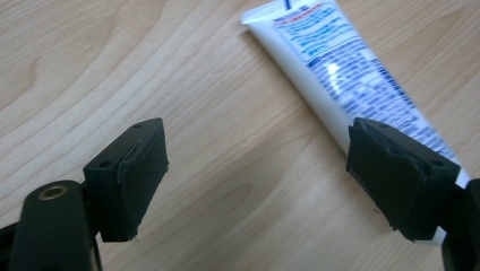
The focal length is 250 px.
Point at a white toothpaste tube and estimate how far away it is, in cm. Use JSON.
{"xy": [310, 38], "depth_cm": 13.6}
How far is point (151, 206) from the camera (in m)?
0.133
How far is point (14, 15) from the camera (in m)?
0.144
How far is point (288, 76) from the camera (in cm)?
14.2
